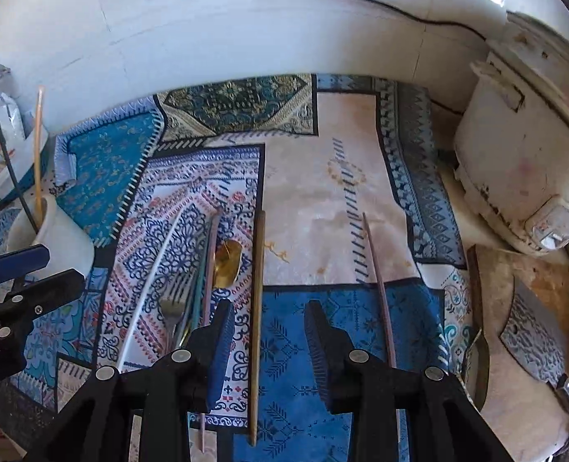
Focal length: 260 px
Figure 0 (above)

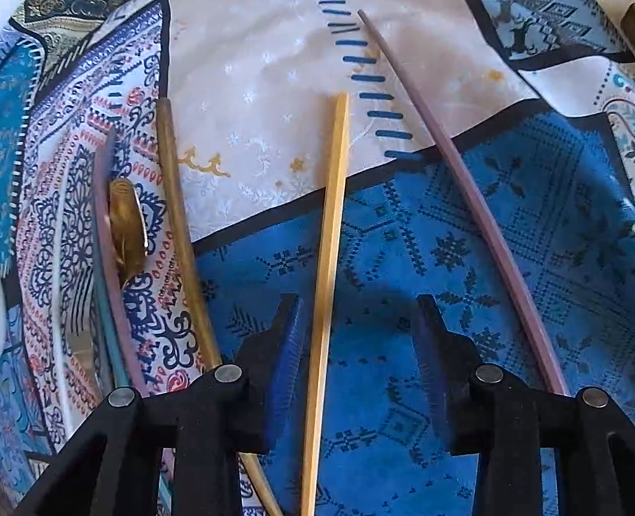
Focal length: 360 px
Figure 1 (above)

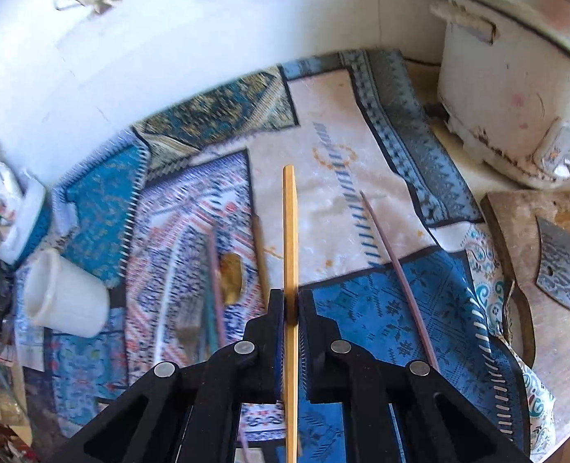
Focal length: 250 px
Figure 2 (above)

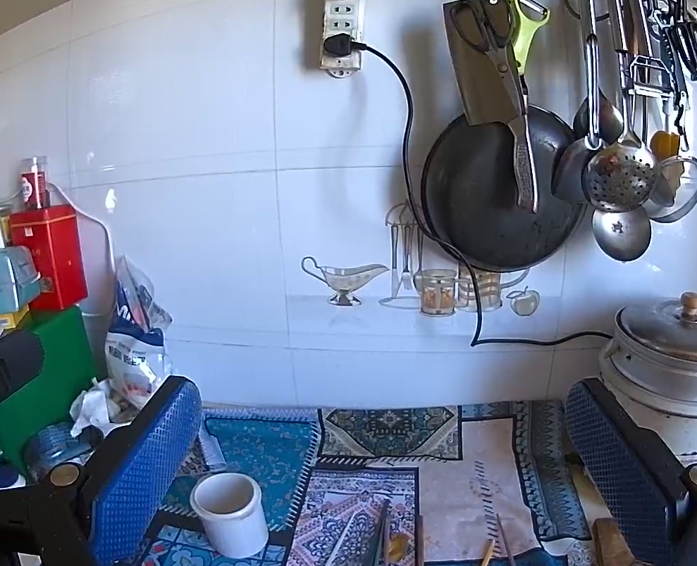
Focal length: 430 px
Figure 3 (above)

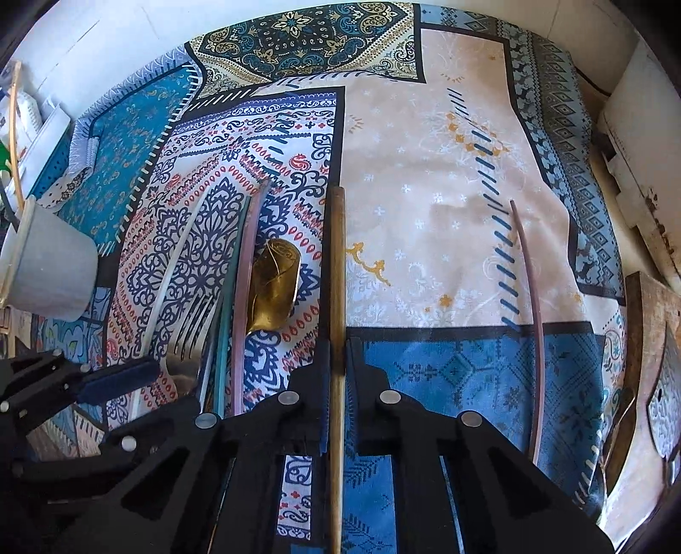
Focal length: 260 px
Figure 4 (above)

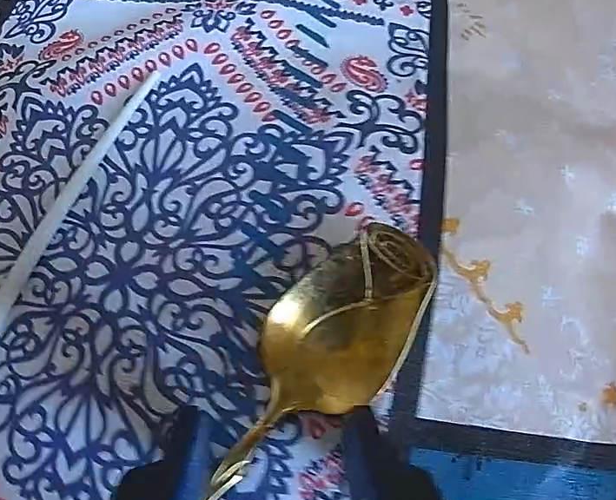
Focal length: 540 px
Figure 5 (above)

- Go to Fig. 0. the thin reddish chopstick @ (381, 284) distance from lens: 228 mm
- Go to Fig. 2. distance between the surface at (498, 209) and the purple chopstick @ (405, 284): 139 mm
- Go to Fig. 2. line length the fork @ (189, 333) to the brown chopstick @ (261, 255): 104 mm
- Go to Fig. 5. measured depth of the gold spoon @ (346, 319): 118 mm
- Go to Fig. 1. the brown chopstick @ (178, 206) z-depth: 153 mm
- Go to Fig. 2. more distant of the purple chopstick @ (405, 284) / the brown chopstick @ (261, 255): the brown chopstick
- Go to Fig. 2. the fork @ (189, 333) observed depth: 217 mm
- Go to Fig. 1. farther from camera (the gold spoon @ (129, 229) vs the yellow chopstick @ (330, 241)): the gold spoon
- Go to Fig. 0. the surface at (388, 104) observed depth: 319 mm
